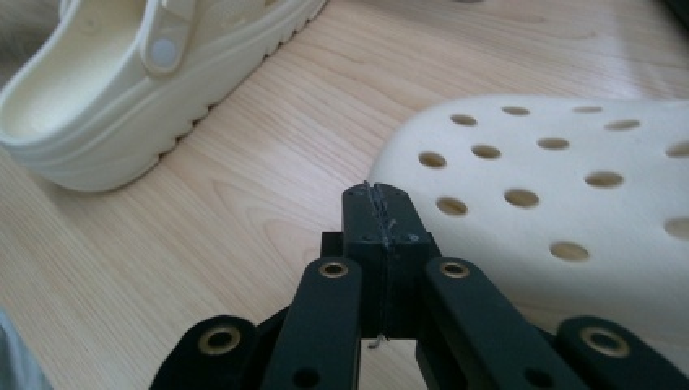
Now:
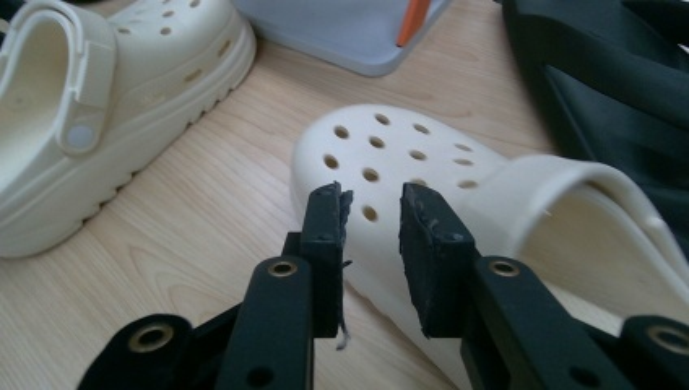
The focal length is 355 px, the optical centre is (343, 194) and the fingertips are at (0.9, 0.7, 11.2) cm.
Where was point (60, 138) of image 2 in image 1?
[145, 52]
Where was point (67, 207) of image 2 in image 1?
[145, 137]
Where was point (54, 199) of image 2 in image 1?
[134, 125]
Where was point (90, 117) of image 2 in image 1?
[175, 30]
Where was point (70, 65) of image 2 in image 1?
out of view
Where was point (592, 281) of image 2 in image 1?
out of view
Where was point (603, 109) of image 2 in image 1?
out of view
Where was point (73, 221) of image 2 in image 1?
[150, 155]
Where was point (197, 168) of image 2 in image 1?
[280, 100]
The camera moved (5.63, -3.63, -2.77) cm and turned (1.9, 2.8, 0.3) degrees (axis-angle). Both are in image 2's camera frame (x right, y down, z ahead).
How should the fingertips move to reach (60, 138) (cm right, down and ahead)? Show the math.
Same point in image 1: (145, 52)
Lens distortion: small
Corrected for the turn = (145, 52) rotated by (-1.9, -2.8, -0.3) degrees = (124, 63)
Shift in y = 63 - 138 = -75 px
Pixels from centre = 63 - 194 = -131 px
Depth = (focal length * move down - pixels from centre * move ahead) / shift = (355 * (-3.63) - (-131) * (-2.77)) / (-75) = (-1288.65 - 362.87) / (-75) = -1651.52 / (-75) = 22.0 cm
Right of the camera ~ -17.8 cm
Down from the camera ~ -3.5 cm
From the fingertips = (right, down, depth) - fingertips = (-17.8, -3.5, 22.0) - (0.9, 0.7, 11.2) = (-18.7, -4.2, 10.8) cm
If I closed now, would that point be between the fingertips? no
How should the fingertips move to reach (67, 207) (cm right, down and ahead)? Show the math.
Same point in image 1: (145, 137)
Lens distortion: small
Corrected for the turn = (145, 137) rotated by (-1.9, -2.8, -0.3) degrees = (122, 149)
Shift in y = 149 - 207 = -58 px
Pixels from centre = 149 - 194 = -45 px
Depth = (focal length * move down - pixels from centre * move ahead) / shift = (355 * (-3.63) - (-45) * (-2.77)) / (-58) = (-1288.65 - 124.65) / (-58) = -1413.3 / (-58) = 24.4 cm
Right of the camera ~ -19.2 cm
Down from the camera ~ 0.9 cm
From the fingertips = (right, down, depth) - fingertips = (-19.2, 0.9, 24.4) - (0.9, 0.7, 11.2) = (-20.1, 0.2, 13.2) cm
If I closed now, would that point be between the fingertips? no
